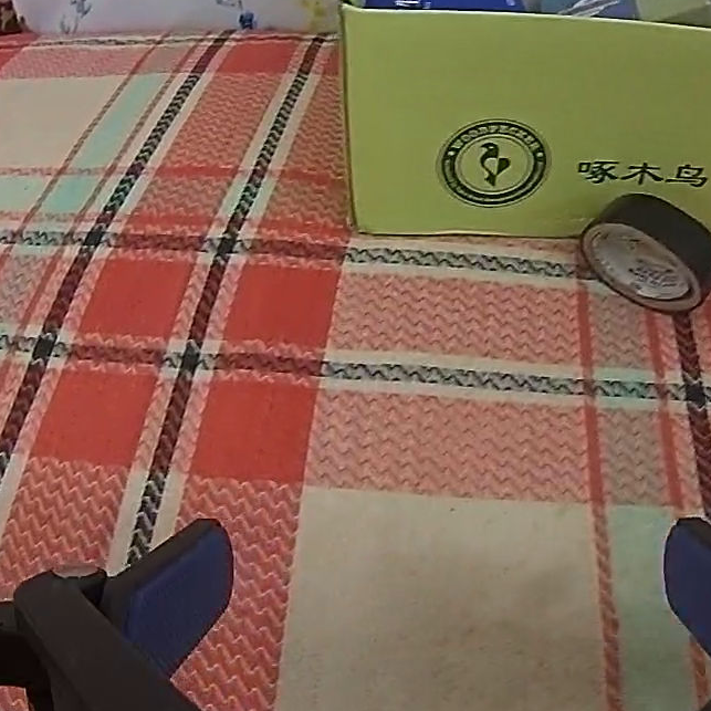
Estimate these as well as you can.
Carrying the black tape roll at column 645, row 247 to the green box at column 479, row 122 means a horizontal move to the left in the frame.
The way the black tape roll must go, vertically in the frame, to land at the green box at column 479, row 122 is up.
